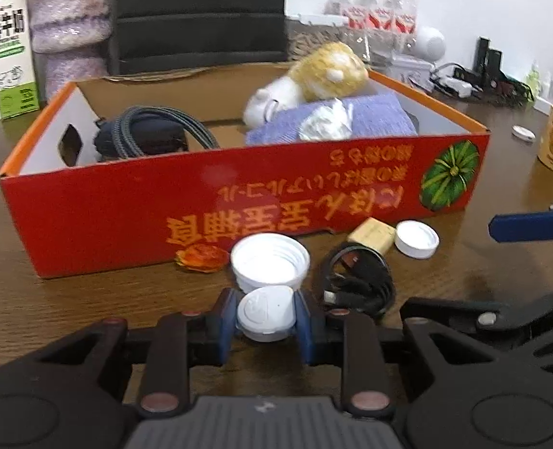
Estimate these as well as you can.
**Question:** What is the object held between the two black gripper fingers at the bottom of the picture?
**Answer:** It is a small, round white object that looks like a cap.

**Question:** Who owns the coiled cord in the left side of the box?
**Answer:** Can't tell from the photo

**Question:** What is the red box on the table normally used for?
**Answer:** Holding and storing things

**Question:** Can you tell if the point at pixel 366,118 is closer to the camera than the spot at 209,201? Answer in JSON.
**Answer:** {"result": false}

